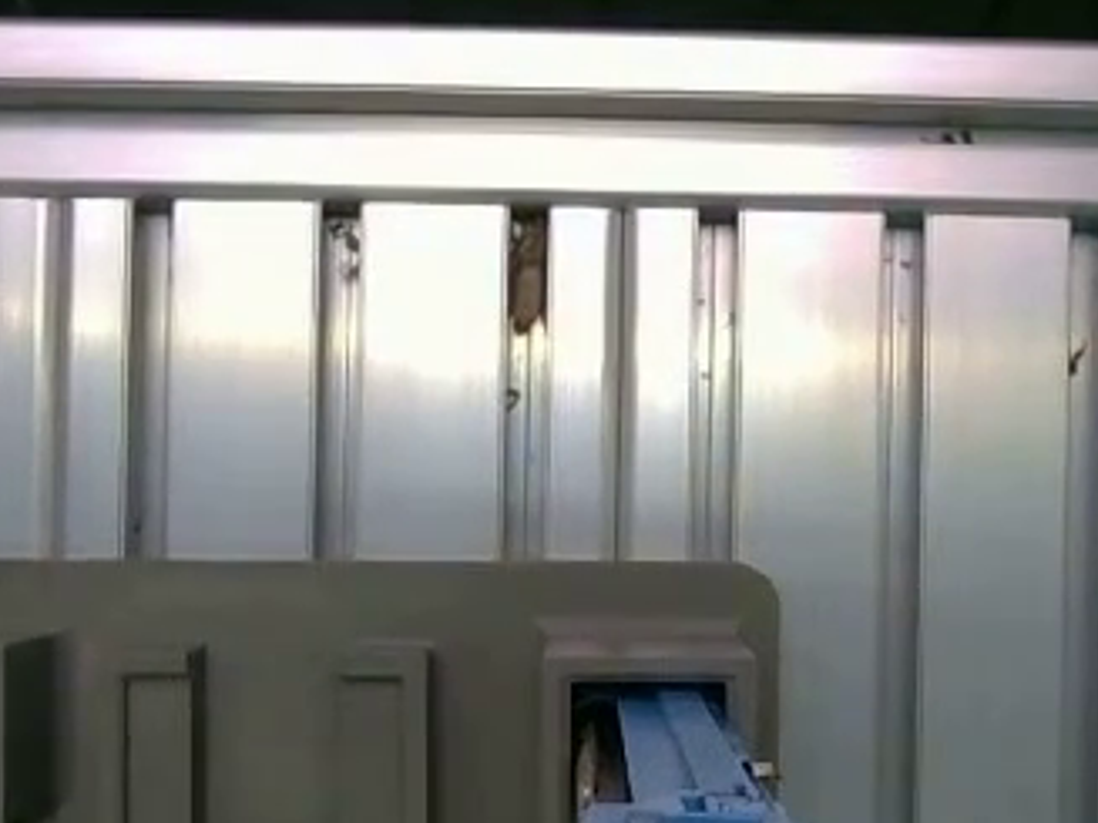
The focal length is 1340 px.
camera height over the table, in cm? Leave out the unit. 28.3
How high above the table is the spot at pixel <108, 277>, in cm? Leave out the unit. 0.0
